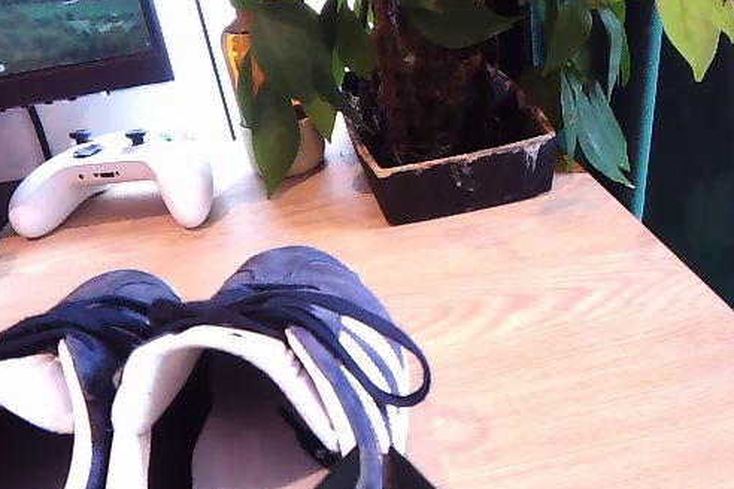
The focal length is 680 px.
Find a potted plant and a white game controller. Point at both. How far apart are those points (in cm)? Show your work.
Potted plant: pixel (451, 97), depth ≈ 48.7 cm
White game controller: pixel (117, 172), depth ≈ 50.3 cm
Difference in the image plane ≈ 25.0 cm
Depth difference = 50.3 − 48.7 = 1.6 cm
Straight-line distance = √(difference in the image plane² + depth difference²) = √(25.0² + 1.6²) = 25.1 cm
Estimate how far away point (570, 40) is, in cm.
36.9
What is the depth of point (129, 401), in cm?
21.1
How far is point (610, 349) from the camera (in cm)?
32.7
